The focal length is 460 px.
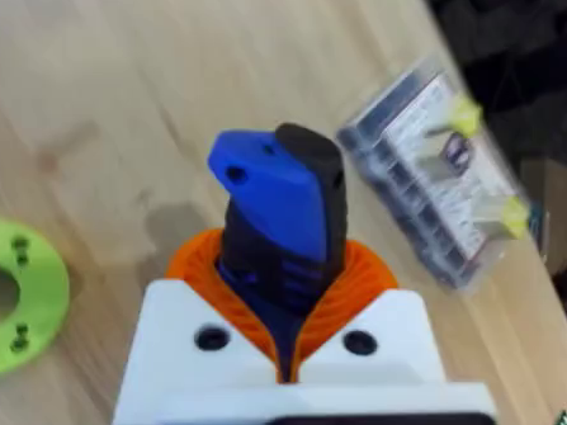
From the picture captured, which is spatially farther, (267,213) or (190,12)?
(190,12)

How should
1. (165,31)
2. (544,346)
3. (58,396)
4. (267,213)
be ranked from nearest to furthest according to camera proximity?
(267,213) < (58,396) < (165,31) < (544,346)

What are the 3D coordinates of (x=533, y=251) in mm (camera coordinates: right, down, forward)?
(309, 49, 584)

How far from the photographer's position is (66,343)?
0.29 m

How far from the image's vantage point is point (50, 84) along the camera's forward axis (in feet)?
0.98

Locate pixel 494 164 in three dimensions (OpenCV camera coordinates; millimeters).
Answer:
(207, -48, 461)

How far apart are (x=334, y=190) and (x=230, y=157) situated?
0.107 feet

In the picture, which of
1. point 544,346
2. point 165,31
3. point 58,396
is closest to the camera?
point 58,396

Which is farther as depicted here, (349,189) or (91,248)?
(349,189)

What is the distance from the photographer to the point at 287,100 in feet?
1.29

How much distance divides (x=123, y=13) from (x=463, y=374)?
1.537ft

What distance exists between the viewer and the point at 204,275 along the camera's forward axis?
17.6 cm

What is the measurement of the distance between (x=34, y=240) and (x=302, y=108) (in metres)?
0.23

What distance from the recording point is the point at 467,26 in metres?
1.77

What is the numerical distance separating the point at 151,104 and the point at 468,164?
27.0 cm

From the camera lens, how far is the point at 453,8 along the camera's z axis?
1.73 metres

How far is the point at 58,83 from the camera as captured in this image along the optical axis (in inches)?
11.82

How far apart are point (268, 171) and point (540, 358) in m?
0.58

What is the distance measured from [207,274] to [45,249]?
145mm

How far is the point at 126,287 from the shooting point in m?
0.31

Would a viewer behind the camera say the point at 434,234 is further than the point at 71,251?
Yes

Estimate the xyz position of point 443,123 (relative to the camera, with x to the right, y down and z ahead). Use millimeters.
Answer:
(139, -77, 407)

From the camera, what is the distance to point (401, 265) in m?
0.45
